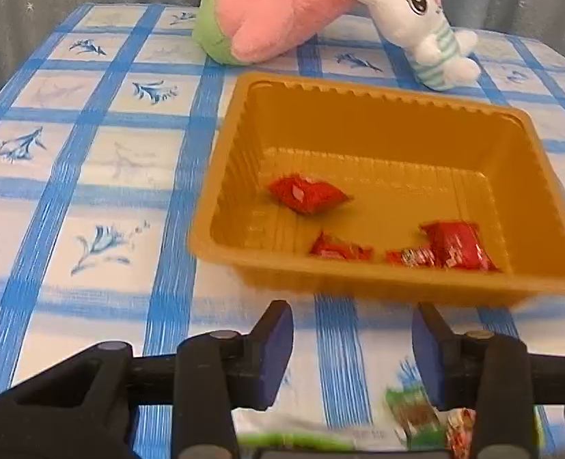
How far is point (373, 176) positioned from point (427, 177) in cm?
5.2

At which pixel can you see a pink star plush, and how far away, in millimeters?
(287, 9), 510 millimeters

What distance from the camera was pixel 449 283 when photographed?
0.978 ft

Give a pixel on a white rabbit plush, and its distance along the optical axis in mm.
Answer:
(417, 26), 508 mm

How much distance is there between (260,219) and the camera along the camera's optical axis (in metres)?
0.406

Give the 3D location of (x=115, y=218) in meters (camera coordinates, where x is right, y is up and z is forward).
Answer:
(-0.135, 0.007, 0.397)

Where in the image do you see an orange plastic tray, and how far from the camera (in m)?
[389, 93], 0.432 m

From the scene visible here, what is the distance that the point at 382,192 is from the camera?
43.9 cm

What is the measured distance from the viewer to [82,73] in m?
0.549

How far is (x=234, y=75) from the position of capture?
564mm

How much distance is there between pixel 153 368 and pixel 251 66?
1.757ft

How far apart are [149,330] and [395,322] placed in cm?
16.9

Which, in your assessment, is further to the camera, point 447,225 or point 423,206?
point 423,206

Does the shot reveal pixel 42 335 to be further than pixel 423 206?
No

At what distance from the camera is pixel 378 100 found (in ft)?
1.419

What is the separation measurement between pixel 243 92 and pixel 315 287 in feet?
0.583

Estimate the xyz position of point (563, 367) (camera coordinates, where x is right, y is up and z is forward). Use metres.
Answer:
(0.054, -0.028, 0.086)

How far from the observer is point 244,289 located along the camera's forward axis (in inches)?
14.21

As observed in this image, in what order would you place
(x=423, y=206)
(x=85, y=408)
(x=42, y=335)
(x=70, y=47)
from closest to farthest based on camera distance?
(x=85, y=408) < (x=42, y=335) < (x=423, y=206) < (x=70, y=47)

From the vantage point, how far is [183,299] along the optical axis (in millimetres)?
351
